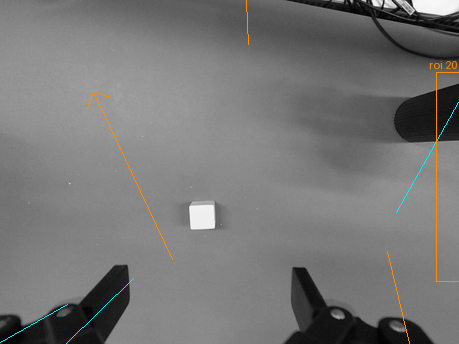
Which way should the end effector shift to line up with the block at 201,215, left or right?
left
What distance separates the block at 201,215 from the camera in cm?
approximately 55.7 cm
